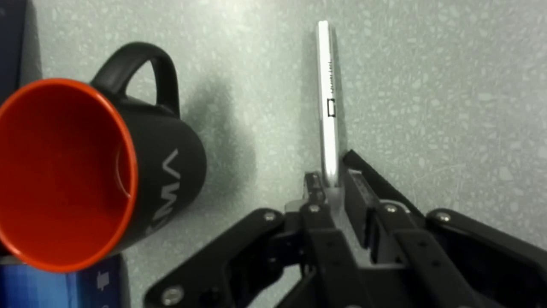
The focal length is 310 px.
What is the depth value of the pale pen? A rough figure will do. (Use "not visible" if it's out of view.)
0.19 meters.
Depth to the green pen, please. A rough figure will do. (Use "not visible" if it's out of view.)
not visible
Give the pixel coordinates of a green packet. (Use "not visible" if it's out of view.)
not visible
